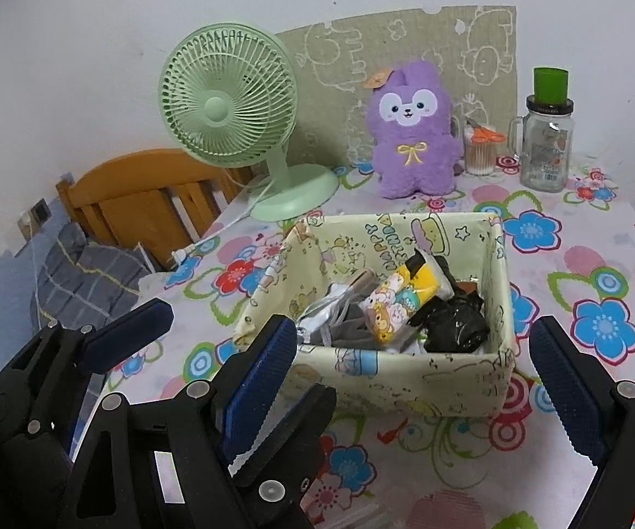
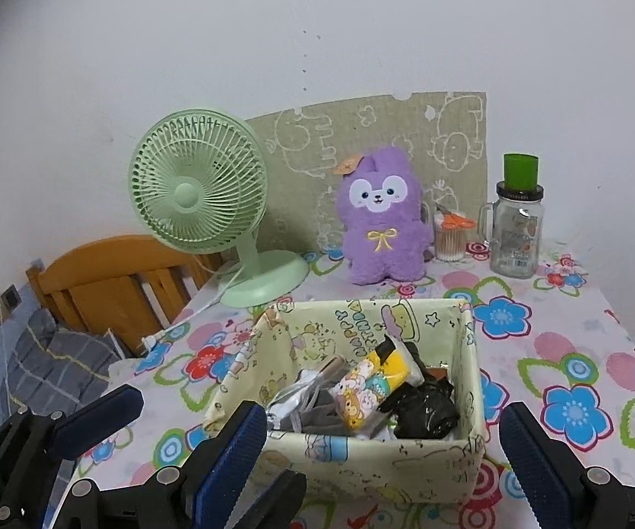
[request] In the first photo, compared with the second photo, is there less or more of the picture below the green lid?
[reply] More.
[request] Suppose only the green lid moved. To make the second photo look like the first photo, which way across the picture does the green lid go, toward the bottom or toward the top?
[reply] Toward the top.
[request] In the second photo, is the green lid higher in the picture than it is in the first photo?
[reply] No.
